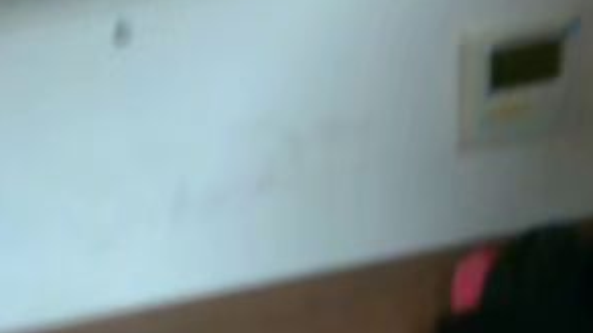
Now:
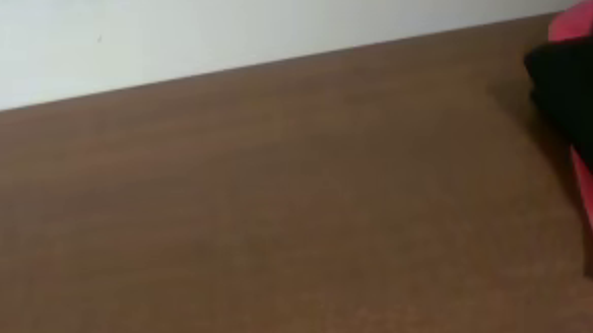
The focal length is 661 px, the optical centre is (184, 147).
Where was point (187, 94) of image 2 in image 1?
[182, 319]
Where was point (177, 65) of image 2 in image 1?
[173, 289]
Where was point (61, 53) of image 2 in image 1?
[81, 283]
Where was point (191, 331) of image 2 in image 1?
out of view
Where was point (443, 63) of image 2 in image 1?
[376, 299]
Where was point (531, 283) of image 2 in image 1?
out of view
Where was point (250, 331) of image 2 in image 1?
out of view
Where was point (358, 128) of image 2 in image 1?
out of view
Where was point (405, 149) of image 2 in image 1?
out of view
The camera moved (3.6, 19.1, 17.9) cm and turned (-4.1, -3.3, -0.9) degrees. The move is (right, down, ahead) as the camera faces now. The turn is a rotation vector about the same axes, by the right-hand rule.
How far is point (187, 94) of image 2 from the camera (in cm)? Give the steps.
Same point in image 1: (182, 319)
Lens distortion: small
With the camera's turn undone = (182, 319) rotated by (4.1, 3.3, 0.9) degrees = (218, 270)
Shift in y = 270 - 94 = 176 px
Pixels from centre = 270 - 147 = 123 px
Depth = (focal length · move down - pixels from centre · move ahead) / shift = (661 · 19.1 - 123 · 17.9) / 176 = (12625.1 - 2201.7) / 176 = 10423.4 / 176 = 59.2 cm
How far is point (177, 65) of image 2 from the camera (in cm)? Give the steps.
Same point in image 1: (173, 289)
Lens distortion: small
With the camera's turn undone = (173, 289) rotated by (4.1, 3.3, 0.9) degrees = (209, 240)
Shift in y = 240 - 65 = 175 px
Pixels from centre = 240 - 147 = 93 px
Depth = (focal length · move down - pixels from centre · move ahead) / shift = (661 · 19.1 - 93 · 17.9) / 175 = (12625.1 - 1664.7) / 175 = 10960.4 / 175 = 62.6 cm
